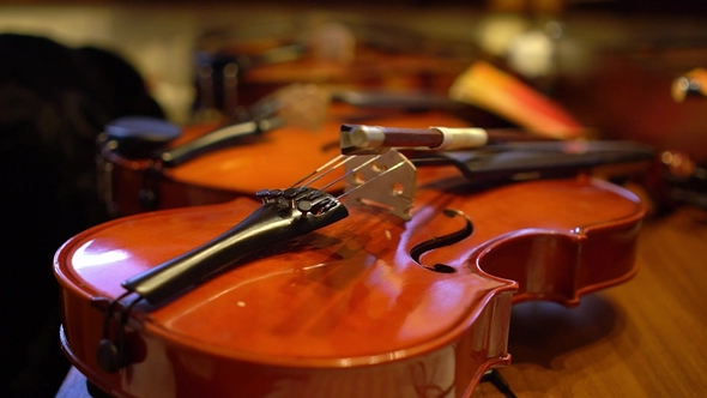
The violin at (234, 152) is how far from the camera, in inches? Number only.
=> 25.7
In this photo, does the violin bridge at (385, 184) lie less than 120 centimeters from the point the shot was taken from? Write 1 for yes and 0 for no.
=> 1
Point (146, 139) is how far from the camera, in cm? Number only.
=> 61.9
